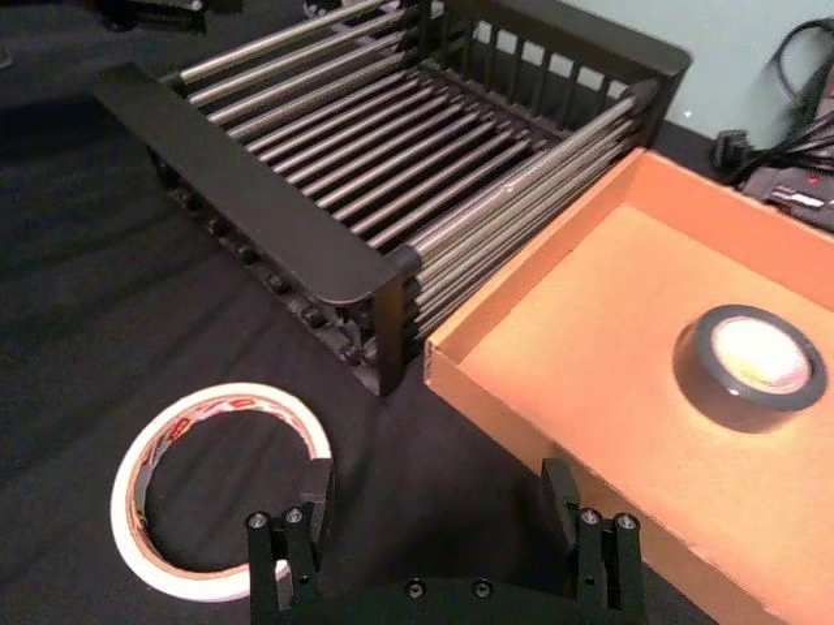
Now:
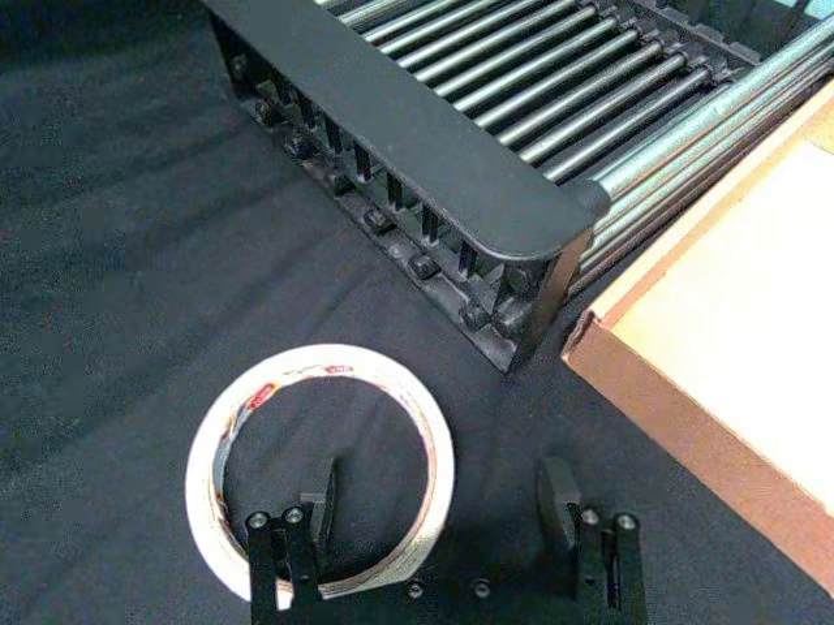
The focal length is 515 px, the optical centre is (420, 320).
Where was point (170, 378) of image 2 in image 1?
[101, 420]
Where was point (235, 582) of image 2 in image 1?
[149, 575]
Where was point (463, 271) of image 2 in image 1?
[340, 318]
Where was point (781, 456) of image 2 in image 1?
[593, 445]
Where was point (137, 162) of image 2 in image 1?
[77, 245]
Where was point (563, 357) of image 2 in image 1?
[426, 382]
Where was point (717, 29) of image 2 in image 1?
[553, 120]
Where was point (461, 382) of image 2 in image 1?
[344, 407]
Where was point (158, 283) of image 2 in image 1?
[93, 344]
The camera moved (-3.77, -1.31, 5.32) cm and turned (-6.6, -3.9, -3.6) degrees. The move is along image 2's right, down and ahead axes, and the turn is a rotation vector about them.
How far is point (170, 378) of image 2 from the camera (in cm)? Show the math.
In image 1: (101, 420)
Lens distortion: small
Corrected for the turn = (101, 420) rotated by (6.6, 3.9, 3.6) degrees = (148, 339)
Parallax in y = 339 - 378 = -39 px
Pixels from centre = 339 - 320 = 19 px
Depth = (focal length * move down - pixels from centre * move ahead) / parallax = (515 * (-1.31) - 19 * 5.32) / (-39) = (-674.65 - 101.08) / (-39) = -775.73 / (-39) = 19.9 cm
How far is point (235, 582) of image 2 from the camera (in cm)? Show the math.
In image 1: (149, 575)
Lens distortion: small
Corrected for the turn = (149, 575) rotated by (6.6, 3.9, 3.6) degrees = (191, 483)
Parallax in y = 483 - 582 = -99 px
Pixels from centre = 483 - 320 = 163 px
Depth = (focal length * move down - pixels from centre * move ahead) / parallax = (515 * (-1.31) - 163 * 5.32) / (-99) = (-674.65 - 867.16) / (-99) = -1541.81 / (-99) = 15.6 cm
